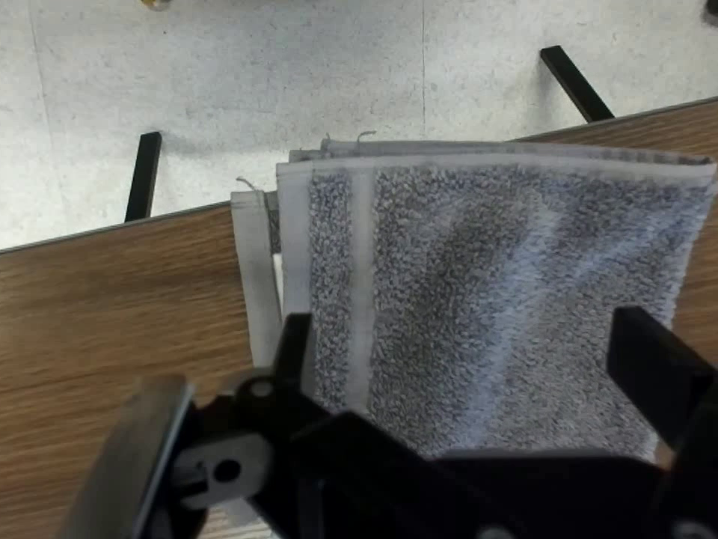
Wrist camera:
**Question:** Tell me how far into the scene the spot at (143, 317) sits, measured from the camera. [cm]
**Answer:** Roughly 24.0 cm.

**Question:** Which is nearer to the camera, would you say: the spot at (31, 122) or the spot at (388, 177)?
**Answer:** The spot at (388, 177) is closer to the camera.

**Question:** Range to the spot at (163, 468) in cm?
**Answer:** Close to 9.1 cm.

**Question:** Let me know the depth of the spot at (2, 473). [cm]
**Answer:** Looks like 25.9 cm.

